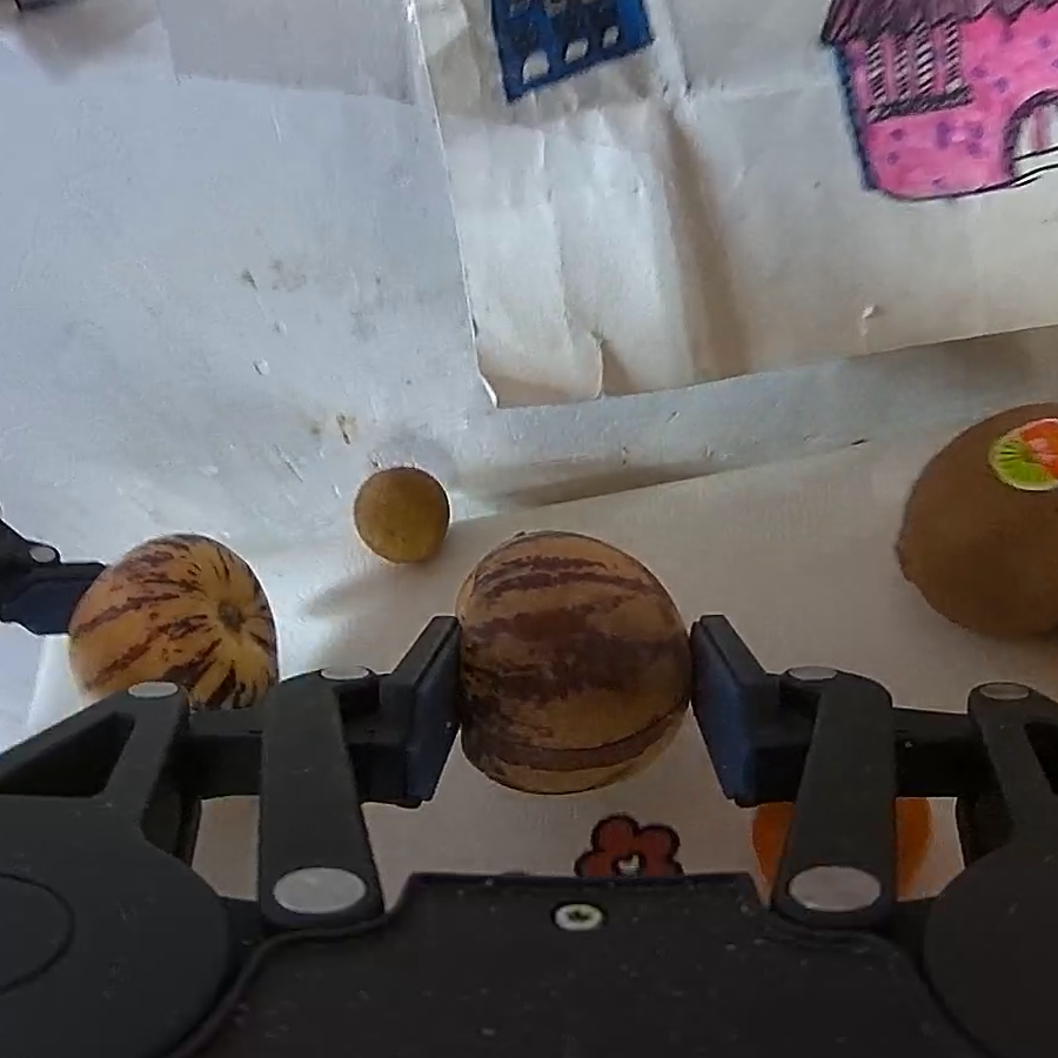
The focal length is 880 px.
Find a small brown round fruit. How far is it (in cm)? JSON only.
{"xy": [400, 511], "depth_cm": 23.3}
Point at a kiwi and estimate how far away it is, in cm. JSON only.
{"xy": [1026, 515], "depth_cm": 16.2}
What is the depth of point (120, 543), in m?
0.27
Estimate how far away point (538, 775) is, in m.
0.12
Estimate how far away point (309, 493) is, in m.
0.26
